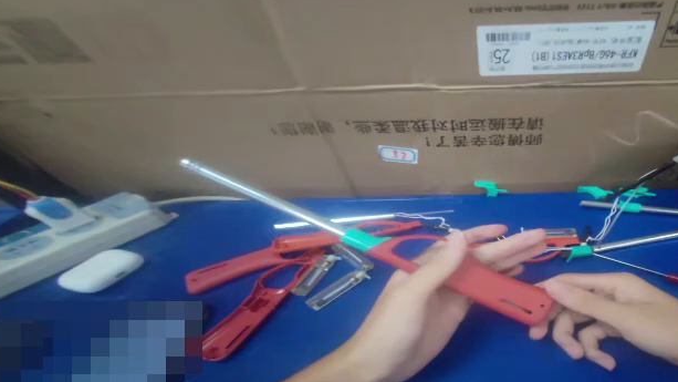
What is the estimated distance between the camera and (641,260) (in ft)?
0.849

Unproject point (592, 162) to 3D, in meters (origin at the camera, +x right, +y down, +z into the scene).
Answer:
(0.279, -0.052, 0.353)

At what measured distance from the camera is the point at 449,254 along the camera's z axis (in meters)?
0.216

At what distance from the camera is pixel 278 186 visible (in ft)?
1.715

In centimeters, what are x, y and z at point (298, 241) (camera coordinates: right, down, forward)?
(-4.1, 7.2, 41.9)

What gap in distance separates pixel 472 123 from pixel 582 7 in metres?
0.153

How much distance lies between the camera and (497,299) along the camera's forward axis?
8.35 inches

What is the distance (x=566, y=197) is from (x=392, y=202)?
223mm

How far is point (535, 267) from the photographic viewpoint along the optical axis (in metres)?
0.297

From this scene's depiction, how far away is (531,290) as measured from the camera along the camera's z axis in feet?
0.693

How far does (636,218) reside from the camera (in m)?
0.310

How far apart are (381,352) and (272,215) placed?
360 millimetres

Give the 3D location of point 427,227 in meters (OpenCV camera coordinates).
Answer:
(0.092, 0.053, 0.402)

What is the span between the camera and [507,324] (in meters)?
0.225

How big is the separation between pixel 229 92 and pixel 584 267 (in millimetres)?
409

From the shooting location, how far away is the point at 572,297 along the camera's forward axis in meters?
0.194
